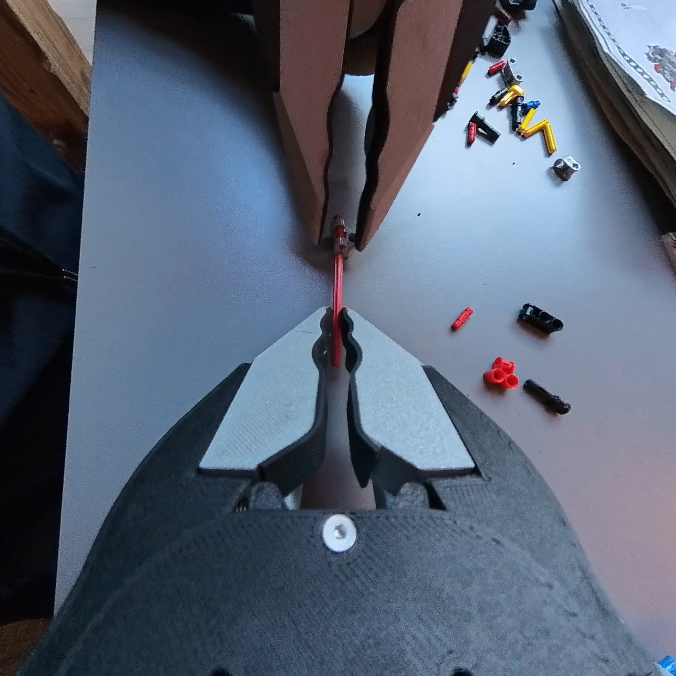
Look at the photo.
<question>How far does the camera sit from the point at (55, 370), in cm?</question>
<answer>The depth is 15.3 cm.</answer>
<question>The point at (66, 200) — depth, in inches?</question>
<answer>That's 6.8 in.</answer>
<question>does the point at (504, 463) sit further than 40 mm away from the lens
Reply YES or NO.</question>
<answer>YES</answer>
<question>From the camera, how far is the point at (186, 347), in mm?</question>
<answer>The point at (186, 347) sits about 145 mm away.</answer>
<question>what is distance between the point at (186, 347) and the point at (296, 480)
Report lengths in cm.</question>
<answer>~10.5 cm</answer>
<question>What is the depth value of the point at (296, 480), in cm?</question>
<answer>About 7.2 cm.</answer>
